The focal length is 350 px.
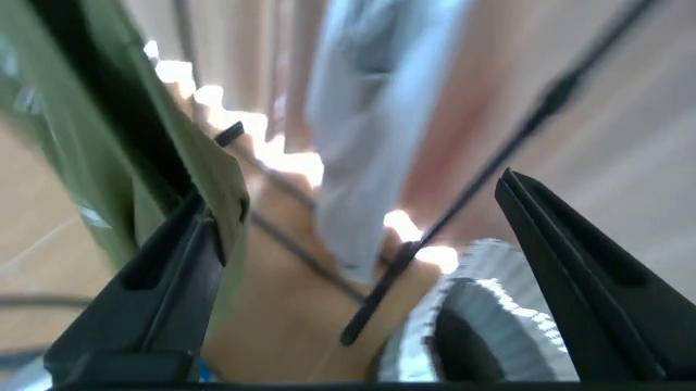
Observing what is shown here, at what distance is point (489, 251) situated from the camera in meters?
0.787

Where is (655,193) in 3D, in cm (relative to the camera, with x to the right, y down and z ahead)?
(61.5, -0.4, 70.4)

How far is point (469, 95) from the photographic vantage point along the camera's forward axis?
0.723 metres

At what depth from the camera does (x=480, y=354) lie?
89.2 cm

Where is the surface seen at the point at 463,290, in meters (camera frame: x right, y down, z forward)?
(0.292, 0.237, 0.886)

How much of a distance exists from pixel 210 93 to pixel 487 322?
114.1 cm

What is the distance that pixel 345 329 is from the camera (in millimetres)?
1013

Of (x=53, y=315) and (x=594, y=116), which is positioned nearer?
(x=594, y=116)

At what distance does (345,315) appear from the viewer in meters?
1.034

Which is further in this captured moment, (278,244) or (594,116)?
(278,244)

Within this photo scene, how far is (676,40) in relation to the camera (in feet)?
1.667

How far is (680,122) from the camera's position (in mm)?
587

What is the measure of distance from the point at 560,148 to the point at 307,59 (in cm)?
60.6

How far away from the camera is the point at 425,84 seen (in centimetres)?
34.6

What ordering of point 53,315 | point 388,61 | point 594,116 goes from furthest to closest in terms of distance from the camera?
point 53,315 > point 594,116 > point 388,61

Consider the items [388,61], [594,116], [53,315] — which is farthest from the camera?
[53,315]

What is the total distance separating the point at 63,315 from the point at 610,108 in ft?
4.285

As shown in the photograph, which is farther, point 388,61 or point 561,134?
point 561,134

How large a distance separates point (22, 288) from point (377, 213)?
98.2cm

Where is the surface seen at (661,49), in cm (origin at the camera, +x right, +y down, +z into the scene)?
(46.6, -21.7, 52.3)

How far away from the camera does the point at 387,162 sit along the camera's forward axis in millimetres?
452

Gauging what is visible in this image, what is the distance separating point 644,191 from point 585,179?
0.104 m

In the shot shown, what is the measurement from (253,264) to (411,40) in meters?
0.864
